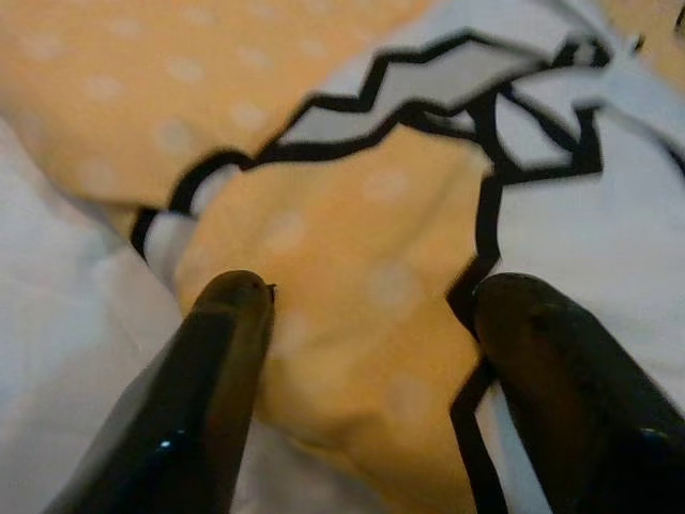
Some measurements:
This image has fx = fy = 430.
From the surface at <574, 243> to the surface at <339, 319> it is 6.5 centimeters.
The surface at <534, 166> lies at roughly 12.5 centimeters from the camera.
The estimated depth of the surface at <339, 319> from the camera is 10.1 centimeters.
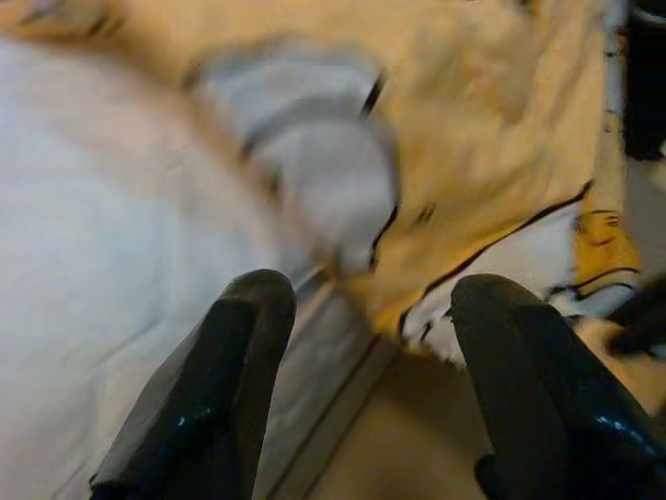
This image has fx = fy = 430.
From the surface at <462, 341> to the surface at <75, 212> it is 21.1 centimeters.
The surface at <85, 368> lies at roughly 20.6 centimeters from the camera.
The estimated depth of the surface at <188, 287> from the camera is 23.6 centimeters.
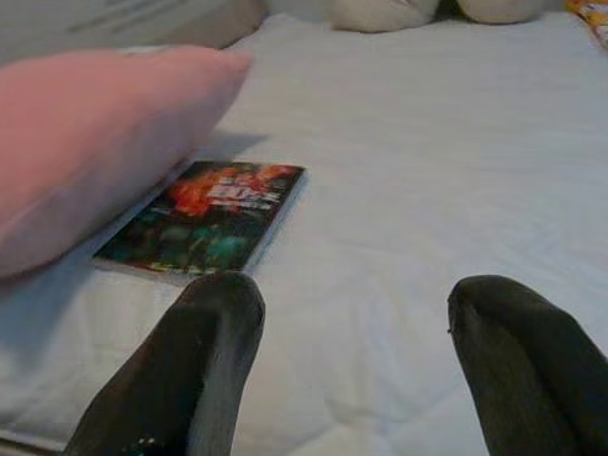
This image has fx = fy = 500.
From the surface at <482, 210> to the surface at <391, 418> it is 23.8 centimeters.
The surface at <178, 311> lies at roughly 8.0 centimeters from the camera.
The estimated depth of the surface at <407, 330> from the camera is 34.2 centimeters.
